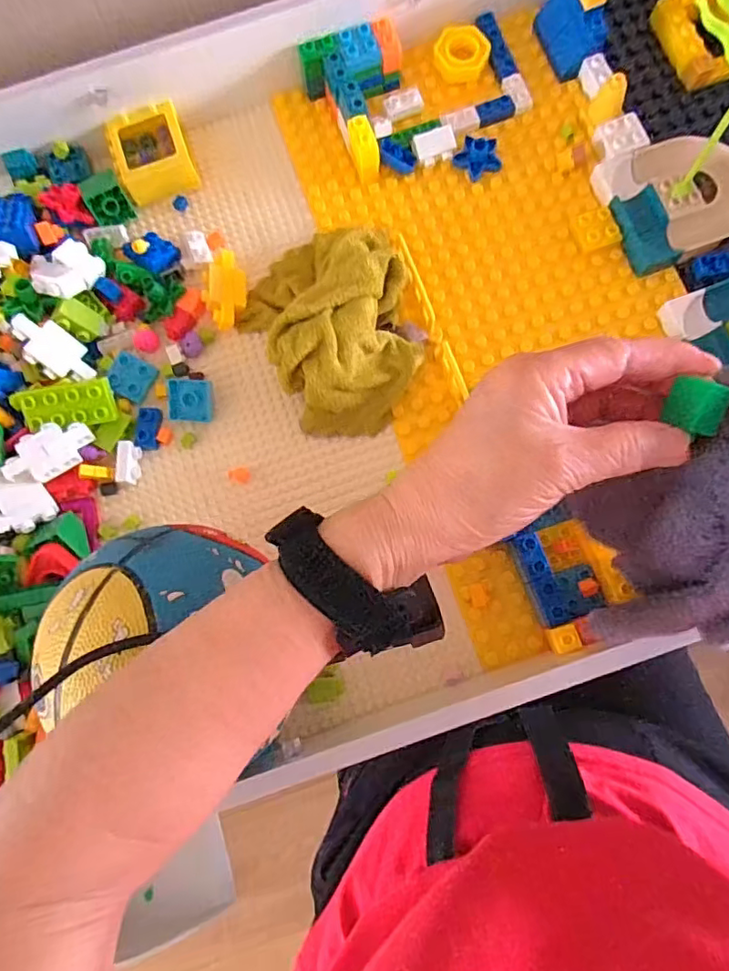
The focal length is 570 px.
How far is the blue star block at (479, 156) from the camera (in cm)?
47.4
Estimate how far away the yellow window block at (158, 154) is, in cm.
48.5
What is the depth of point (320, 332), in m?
0.40
